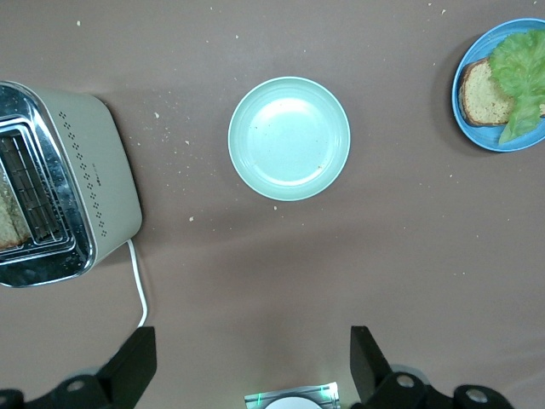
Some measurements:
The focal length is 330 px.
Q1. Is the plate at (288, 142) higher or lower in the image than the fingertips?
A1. The plate at (288, 142) is higher in the image.

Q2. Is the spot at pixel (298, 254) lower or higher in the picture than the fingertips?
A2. The spot at pixel (298, 254) is higher in the picture.

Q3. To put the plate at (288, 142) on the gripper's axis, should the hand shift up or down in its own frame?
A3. It's up.

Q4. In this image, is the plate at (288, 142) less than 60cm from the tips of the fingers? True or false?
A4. true

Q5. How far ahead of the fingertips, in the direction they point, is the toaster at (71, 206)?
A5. That'd be 9.5in.

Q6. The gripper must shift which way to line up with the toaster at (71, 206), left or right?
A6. Hmm, left.

